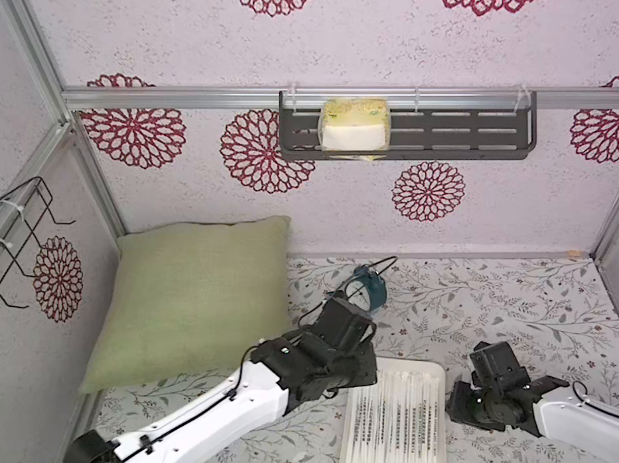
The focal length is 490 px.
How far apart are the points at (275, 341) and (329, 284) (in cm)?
59.8
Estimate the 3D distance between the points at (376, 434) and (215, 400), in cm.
48.1
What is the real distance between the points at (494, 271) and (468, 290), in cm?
9.5
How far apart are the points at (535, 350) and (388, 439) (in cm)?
39.2
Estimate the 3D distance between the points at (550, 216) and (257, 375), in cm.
94.1
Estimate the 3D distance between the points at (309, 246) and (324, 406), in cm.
46.0
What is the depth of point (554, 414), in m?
0.636
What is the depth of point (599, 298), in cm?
115.8
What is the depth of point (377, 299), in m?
1.087
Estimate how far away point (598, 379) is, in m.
1.019
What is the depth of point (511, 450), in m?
0.919
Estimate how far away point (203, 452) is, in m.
0.496
